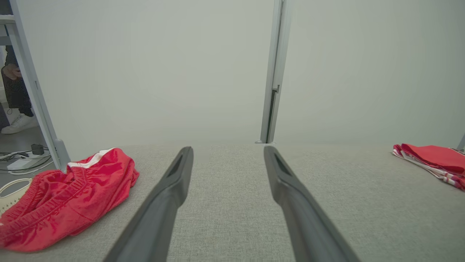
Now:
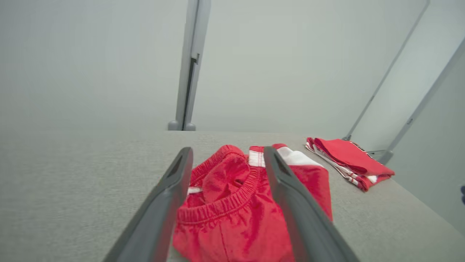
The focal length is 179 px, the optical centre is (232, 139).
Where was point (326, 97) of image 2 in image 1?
[417, 107]
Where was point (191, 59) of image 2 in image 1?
[273, 90]
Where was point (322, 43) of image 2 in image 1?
[401, 54]
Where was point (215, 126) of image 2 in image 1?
[295, 143]
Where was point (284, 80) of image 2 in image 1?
[362, 95]
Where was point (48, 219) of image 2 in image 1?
[211, 182]
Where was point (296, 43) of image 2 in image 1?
[371, 59]
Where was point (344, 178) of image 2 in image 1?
[438, 179]
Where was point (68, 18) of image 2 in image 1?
[194, 75]
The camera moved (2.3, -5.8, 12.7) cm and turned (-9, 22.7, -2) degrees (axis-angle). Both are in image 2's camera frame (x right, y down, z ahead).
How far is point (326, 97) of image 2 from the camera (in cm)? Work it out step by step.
In image 1: (417, 107)
Lens distortion: too large to triangulate
Estimated depth ≈ 93.0 cm
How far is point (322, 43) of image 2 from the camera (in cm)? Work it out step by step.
In image 1: (401, 54)
Lens distortion: too large to triangulate
Estimated depth ≈ 75.0 cm
